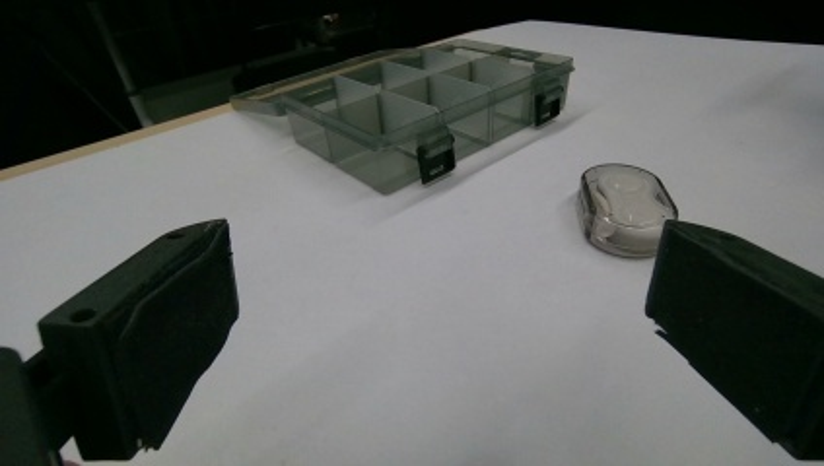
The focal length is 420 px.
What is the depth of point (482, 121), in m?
0.29
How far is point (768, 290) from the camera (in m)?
0.06
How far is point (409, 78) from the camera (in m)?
0.35
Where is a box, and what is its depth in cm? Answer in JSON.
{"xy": [399, 111], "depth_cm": 29.3}
